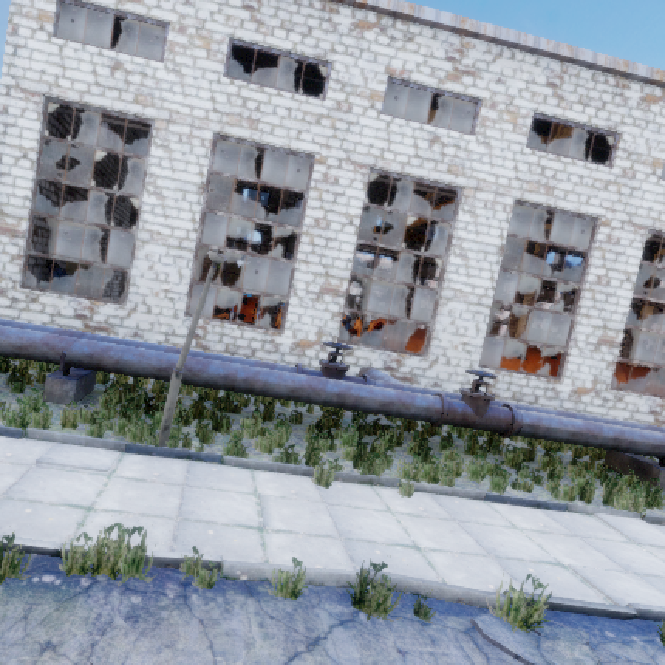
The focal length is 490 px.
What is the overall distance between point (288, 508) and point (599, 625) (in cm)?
361

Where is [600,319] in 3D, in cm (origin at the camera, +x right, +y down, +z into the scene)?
(824, -38, 1652)

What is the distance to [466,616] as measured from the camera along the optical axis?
5.01m

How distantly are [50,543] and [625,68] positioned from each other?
18503 mm

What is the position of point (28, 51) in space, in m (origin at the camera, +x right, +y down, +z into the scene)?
(-7.95, -7.31, 12.23)

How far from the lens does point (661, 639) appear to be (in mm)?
5394

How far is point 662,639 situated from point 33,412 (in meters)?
8.53

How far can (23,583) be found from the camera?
387 cm

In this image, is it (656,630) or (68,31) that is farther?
(68,31)

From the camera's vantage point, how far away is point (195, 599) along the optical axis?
4.23 metres

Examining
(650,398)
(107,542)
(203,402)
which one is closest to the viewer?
(107,542)

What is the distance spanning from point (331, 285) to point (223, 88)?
6148 mm

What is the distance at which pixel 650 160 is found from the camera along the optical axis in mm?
16390

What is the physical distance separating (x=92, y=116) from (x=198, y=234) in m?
4.57

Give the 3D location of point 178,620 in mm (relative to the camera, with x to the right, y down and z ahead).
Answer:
(-1280, 2379, 3904)

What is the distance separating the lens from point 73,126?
17086 millimetres

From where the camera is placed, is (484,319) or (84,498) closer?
(84,498)

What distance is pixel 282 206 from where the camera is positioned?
1241 inches

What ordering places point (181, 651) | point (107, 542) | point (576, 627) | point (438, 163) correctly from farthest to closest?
point (438, 163) → point (576, 627) → point (107, 542) → point (181, 651)

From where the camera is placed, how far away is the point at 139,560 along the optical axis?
14.6 feet

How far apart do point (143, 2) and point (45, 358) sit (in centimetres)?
998

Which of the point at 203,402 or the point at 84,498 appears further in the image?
the point at 203,402

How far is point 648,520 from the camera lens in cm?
938
